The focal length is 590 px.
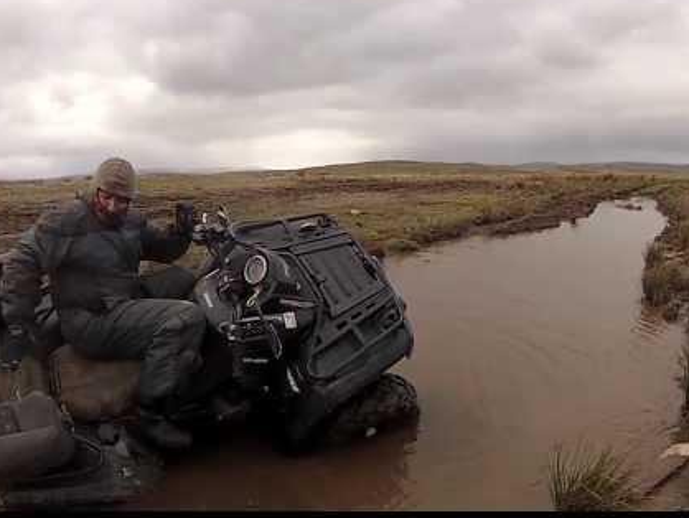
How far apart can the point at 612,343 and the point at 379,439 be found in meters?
4.00

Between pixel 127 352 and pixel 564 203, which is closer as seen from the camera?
pixel 127 352

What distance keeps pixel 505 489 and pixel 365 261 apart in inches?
84.1

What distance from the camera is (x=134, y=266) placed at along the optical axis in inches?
192

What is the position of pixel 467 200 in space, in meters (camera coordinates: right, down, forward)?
(5.83, -2.84, 28.53)

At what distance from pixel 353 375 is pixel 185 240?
1.98m

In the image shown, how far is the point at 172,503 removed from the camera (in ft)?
14.7

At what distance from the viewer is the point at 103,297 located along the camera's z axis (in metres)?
4.56

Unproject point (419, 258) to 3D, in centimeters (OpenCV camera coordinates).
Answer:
(172, -4, 1384)

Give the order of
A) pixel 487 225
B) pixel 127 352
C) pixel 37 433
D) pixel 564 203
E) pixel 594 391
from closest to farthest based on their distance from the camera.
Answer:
pixel 37 433 → pixel 127 352 → pixel 594 391 → pixel 487 225 → pixel 564 203

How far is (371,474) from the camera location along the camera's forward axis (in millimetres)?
4880

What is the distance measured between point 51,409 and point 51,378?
2.84 ft

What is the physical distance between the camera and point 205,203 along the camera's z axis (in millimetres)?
24573

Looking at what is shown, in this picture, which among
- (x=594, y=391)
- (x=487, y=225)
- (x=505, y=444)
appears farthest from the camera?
(x=487, y=225)

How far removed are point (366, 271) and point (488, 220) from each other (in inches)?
619

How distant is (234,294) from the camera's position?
4531mm

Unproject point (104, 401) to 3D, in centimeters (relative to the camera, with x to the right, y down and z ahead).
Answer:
(-190, 112, 459)

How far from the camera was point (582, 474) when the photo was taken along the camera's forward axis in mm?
4432

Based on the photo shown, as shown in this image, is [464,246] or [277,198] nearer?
[464,246]

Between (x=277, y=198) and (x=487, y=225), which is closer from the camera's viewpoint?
(x=487, y=225)

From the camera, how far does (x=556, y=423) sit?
5742 mm

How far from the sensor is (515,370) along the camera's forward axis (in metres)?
6.99

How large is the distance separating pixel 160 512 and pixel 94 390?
1.06 m
